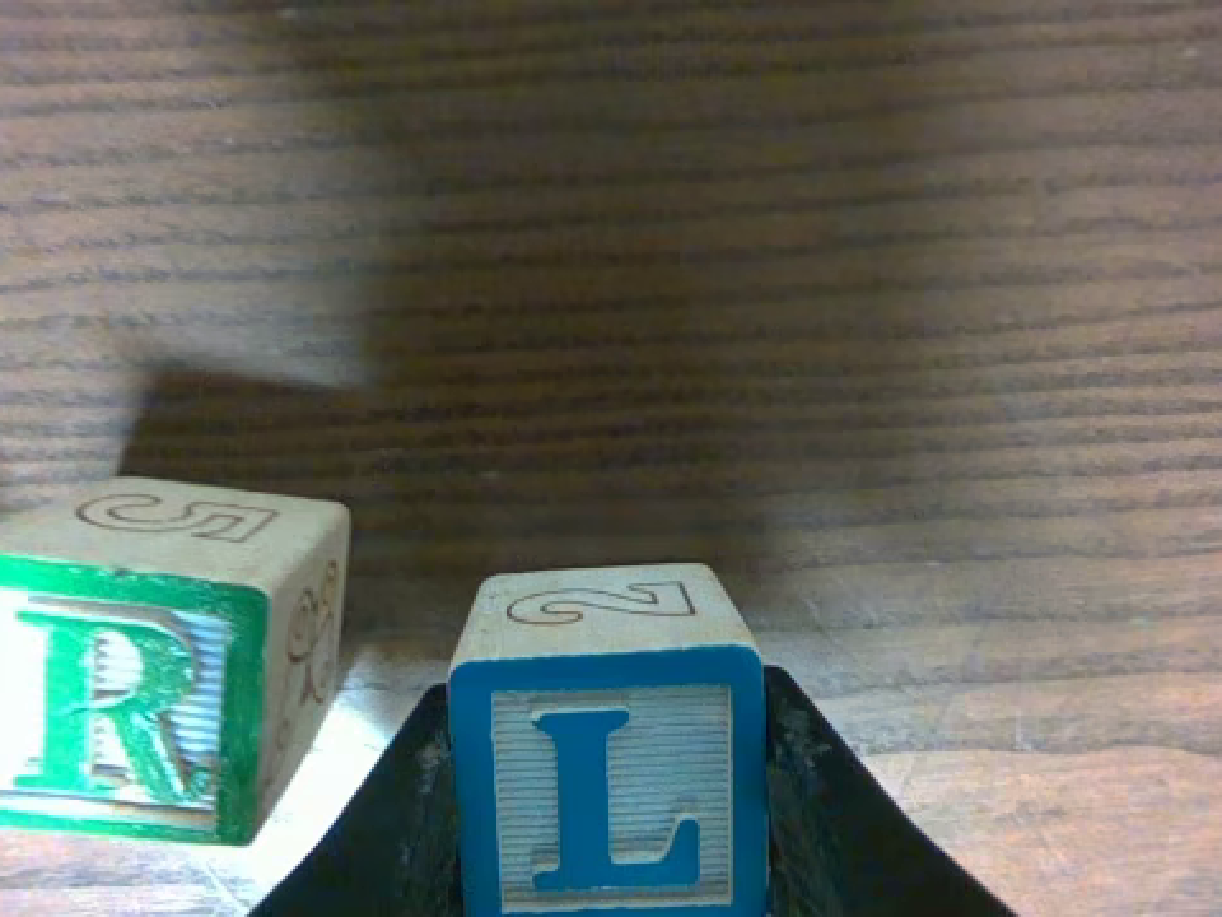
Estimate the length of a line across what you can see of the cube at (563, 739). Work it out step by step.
True size ≈ 2.8 cm
Endpoints: (454, 741), (762, 738)
Size in pixels = √((762 - 454)² + (741 - 738)²) = 308 px
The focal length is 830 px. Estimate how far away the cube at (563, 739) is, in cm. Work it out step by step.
Distance = focal length × true size / size in pixels = 830 × 2.8 / 308 = 7.5 cm
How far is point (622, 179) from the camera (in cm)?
9.8
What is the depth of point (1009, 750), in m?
0.114
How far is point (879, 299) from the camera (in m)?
0.102
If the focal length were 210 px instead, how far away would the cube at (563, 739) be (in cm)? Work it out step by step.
Distance = focal length × true size / size in pixels = 210 × 2.8 / 308 = 1.9 cm
